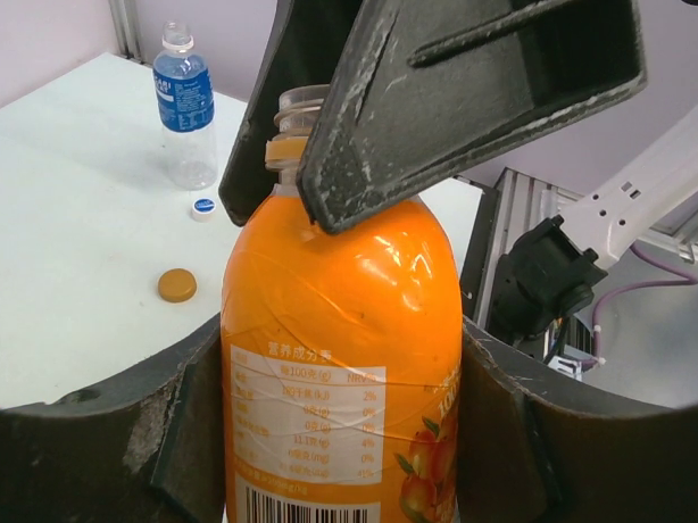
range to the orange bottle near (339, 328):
86 mm.
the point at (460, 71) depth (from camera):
91 mm.
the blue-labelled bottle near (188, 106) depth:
505 mm.
